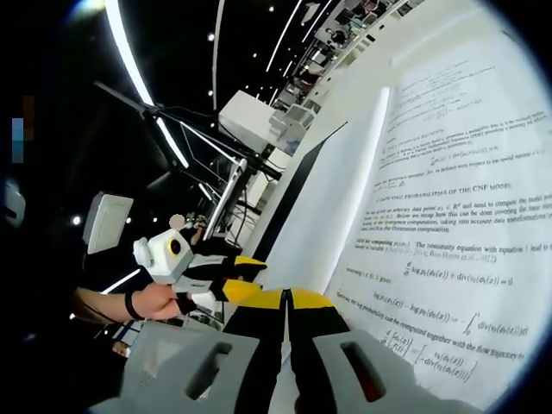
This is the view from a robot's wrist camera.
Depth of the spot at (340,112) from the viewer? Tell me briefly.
Estimated at 35.3 cm.
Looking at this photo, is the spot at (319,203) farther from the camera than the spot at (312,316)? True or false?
True
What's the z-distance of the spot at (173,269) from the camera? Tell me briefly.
Depth: 21.5 cm.
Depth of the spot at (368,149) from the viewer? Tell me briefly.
The spot at (368,149) sits about 14.9 cm away.
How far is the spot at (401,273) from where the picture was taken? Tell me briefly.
6.5 cm or so.
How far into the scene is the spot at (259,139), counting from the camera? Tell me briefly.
Close to 420.4 cm.
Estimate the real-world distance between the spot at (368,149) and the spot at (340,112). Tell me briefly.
It's about 26.7 cm.
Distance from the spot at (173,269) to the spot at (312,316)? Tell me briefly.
Best guess: 22.2 cm.
